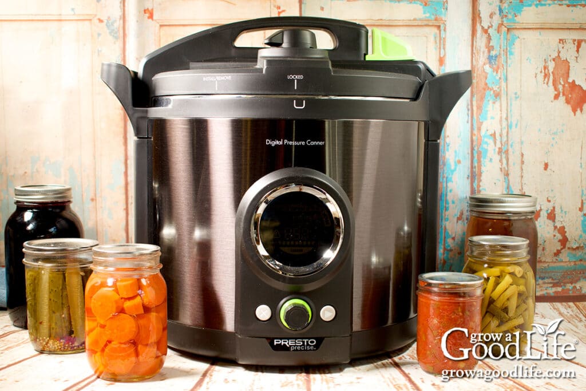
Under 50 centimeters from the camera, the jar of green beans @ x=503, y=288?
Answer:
No.
